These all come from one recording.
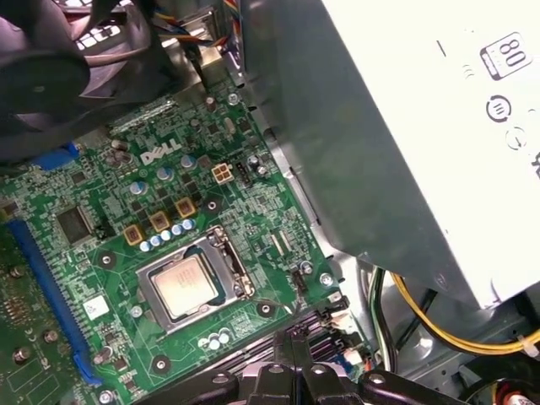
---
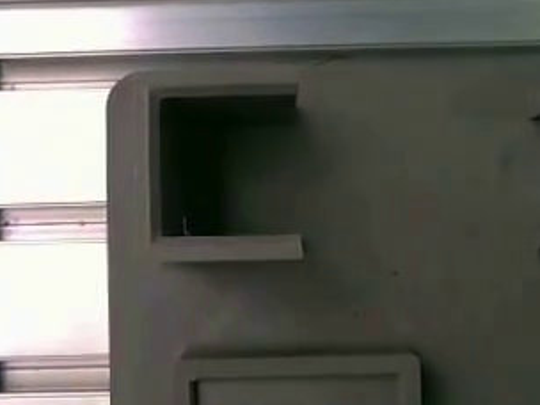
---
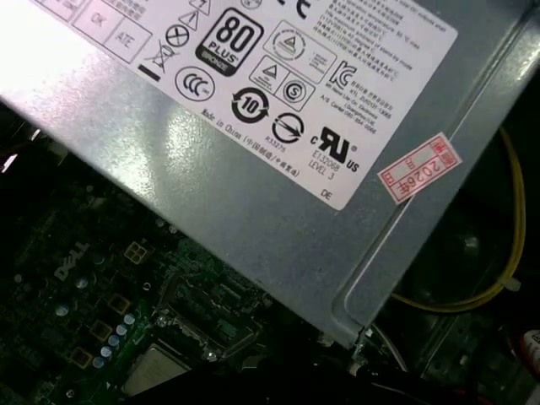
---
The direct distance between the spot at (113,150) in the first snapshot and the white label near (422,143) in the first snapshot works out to 19 centimeters.
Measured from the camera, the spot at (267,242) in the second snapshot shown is 14 centimeters away.
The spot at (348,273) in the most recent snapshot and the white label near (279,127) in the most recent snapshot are 3 centimeters apart.
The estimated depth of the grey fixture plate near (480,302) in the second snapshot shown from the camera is 18 centimeters.
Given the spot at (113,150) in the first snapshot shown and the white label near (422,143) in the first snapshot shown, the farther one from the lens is the spot at (113,150) in the first snapshot shown.
